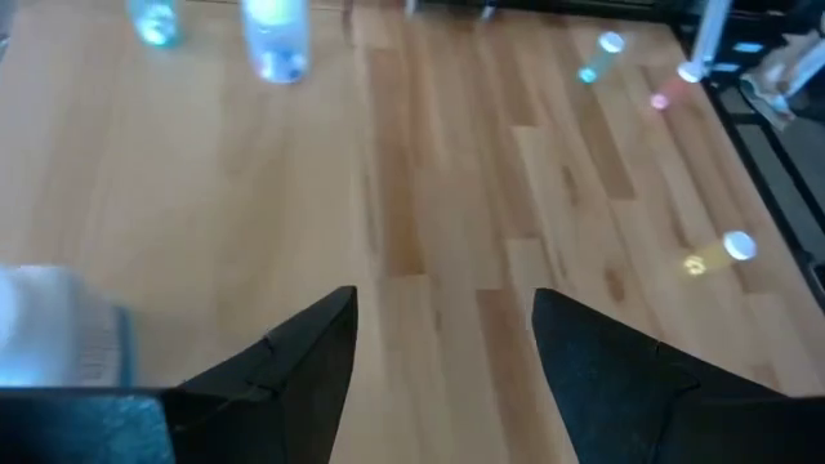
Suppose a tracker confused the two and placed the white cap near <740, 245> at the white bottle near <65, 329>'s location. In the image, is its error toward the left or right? left
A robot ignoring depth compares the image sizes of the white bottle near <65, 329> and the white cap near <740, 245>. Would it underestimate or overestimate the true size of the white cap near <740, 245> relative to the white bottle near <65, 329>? underestimate
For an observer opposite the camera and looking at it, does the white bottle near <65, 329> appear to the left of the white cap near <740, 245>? no
